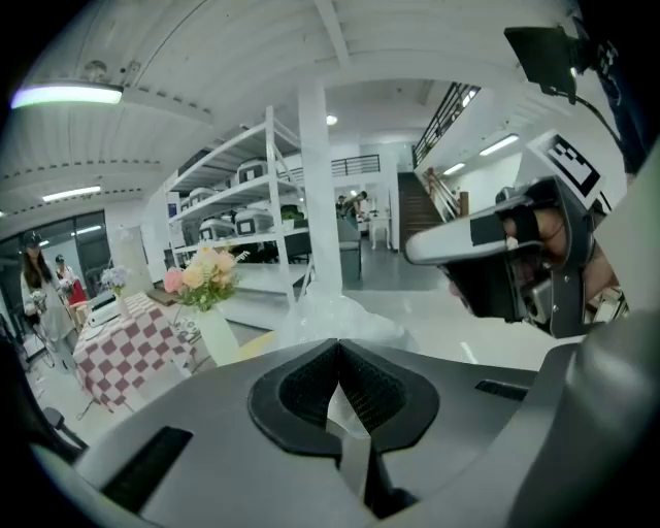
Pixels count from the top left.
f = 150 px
the spot at column 198, row 192 range from camera - 1.33 m
direct distance the spot at column 419, row 318–the spot at column 431, row 177 - 4.82 m
the spot at column 431, row 177 depth (from camera) - 4.07 m
depth order the spot at column 393, row 223 vs the spot at column 419, row 318 - farther - the spot at column 393, row 223
the spot at column 432, row 164 depth from viewpoint - 3.90 m
d_depth(the spot at column 381, row 221, the spot at column 345, row 268) - 1.40 m
d(the spot at column 198, row 192, the spot at column 381, row 221) - 3.38 m
